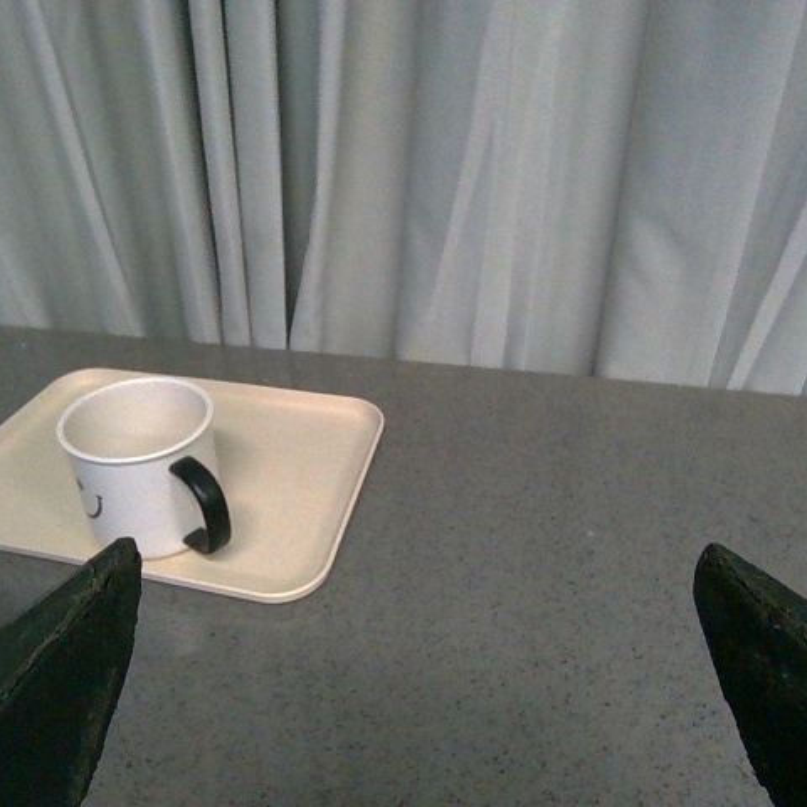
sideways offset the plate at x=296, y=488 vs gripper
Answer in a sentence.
Compared with the fingertips, the plate at x=296, y=488 sits off to the side by 5.9 cm to the left.
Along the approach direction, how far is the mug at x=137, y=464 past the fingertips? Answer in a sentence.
Moving straight along its axis, the tool tip reaches the level of the mug at x=137, y=464 after 24.2 cm.
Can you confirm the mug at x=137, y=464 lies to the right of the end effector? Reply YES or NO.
NO
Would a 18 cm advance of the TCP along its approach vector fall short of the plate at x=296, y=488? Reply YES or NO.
YES
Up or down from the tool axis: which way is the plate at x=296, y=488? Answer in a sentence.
In the gripper frame, pointing straight at the plate at x=296, y=488 requires the gripper to move down.
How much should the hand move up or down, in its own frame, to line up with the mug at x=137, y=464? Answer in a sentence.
For the arm to point straight at the mug at x=137, y=464, its up/down shift in the end effector's frame is 15.0 cm down.
